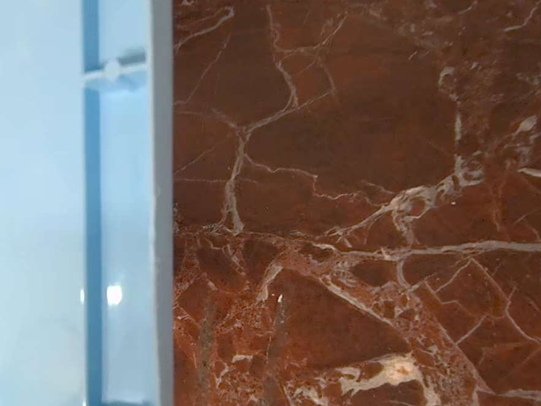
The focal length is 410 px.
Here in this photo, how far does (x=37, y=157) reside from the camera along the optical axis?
92mm

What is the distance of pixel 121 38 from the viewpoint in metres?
0.082

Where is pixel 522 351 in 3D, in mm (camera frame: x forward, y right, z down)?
(307, 154, 91)

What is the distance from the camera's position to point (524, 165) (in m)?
0.346

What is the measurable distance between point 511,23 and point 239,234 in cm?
24.9

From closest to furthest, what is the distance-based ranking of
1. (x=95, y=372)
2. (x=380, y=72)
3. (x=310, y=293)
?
(x=95, y=372), (x=310, y=293), (x=380, y=72)

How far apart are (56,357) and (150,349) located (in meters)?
0.031

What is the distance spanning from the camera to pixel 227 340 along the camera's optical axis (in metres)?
0.300

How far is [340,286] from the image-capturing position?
315 mm

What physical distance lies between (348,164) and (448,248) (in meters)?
0.087

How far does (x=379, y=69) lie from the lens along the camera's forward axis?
36.9 centimetres

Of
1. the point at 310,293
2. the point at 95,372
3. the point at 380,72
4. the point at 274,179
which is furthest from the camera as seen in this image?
the point at 380,72

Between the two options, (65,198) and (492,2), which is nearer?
(65,198)

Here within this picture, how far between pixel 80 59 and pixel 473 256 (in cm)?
30.1

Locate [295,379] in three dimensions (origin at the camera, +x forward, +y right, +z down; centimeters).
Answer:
(29.4, 1.6, 11.6)

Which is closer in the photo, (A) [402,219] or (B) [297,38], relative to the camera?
(A) [402,219]

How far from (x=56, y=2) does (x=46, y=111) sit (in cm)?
2.3

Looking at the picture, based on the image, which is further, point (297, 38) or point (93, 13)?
point (297, 38)

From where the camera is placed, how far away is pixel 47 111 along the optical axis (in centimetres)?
9.1

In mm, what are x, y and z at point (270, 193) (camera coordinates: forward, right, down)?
(336, -3, -5)

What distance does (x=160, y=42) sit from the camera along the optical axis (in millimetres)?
75

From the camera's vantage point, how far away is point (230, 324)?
30.3 cm

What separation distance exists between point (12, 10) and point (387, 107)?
11.91 inches
